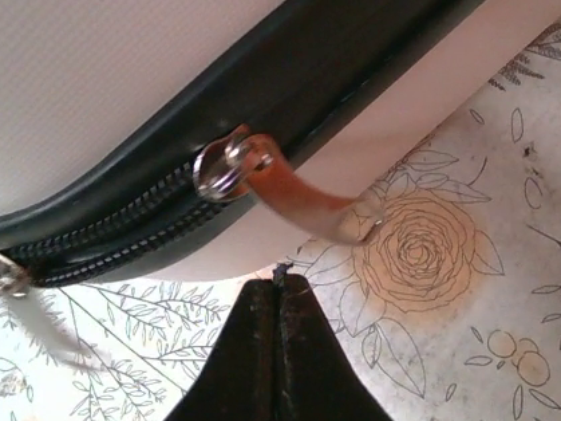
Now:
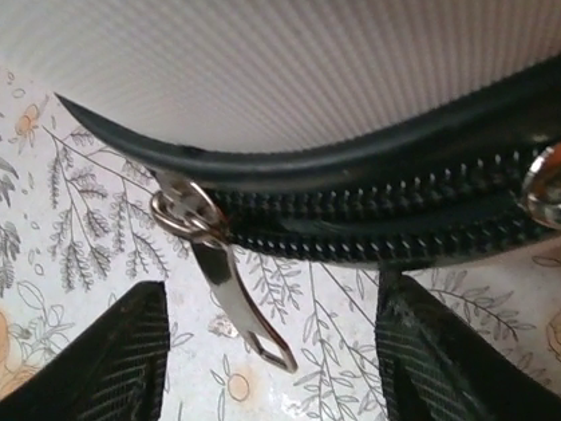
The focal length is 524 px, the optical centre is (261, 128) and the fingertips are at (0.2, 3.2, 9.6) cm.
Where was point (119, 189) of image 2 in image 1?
out of view
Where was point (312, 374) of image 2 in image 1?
[83, 400]
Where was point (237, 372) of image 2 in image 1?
out of view
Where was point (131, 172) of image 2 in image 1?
out of view
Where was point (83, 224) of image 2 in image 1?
out of view
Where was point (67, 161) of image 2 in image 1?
out of view
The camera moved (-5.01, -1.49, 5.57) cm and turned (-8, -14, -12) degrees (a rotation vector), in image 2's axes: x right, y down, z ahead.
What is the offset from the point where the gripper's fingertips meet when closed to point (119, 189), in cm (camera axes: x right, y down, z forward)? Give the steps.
Match in image 1: out of view, so can't triangulate
Depth ~ 22.6 cm
Right of the camera = (x - centre x) * depth / focal length = (119 - 261) * 22.6 / 524 = -6.1 cm
Down from the camera = (y - centre y) * depth / focal length = (189 - 128) * 22.6 / 524 = 2.6 cm
Offset = (right, down, depth) - fingertips = (-6.1, 2.6, 22.6) - (0.2, 3.2, 9.6) = (-6.3, -0.6, 13.0) cm
Between the fingers? no
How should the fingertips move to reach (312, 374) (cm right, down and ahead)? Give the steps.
Match in image 1: (83, 400)
Lens distortion: small
With the camera's turn undone = (83, 400) rotated by (8, 14, 12) degrees = (183, 276)
Parallax in x = 183 - 312 = -129 px
Pixels from centre = 183 - 261 = -78 px
Depth = (focal length * move right - pixels from centre * move ahead) / parallax = (524 * (-5.01) - (-78) * 5.57) / (-129) = (-2625.24 - (-434.46)) / (-129) = -2190.78 / (-129) = 17.0 cm
Right of the camera = (x - centre x) * depth / focal length = (312 - 261) * 17.0 / 524 = 1.7 cm
Down from the camera = (y - centre y) * depth / focal length = (374 - 128) * 17.0 / 524 = 8.0 cm
Offset = (right, down, depth) - fingertips = (1.7, 8.0, 17.0) - (0.2, 3.2, 9.6) = (1.5, 4.8, 7.4) cm
Between the fingers? no
